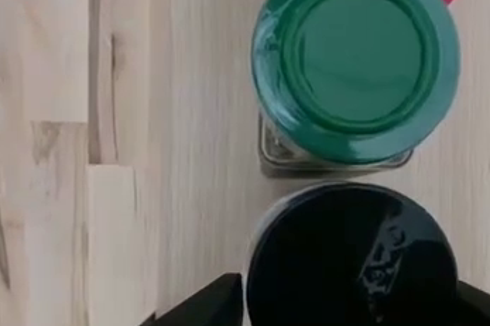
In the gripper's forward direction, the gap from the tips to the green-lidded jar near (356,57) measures 0.6 cm.
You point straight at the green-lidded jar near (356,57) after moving 0.1 cm right and 5.4 cm up.
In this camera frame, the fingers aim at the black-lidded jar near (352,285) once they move up.
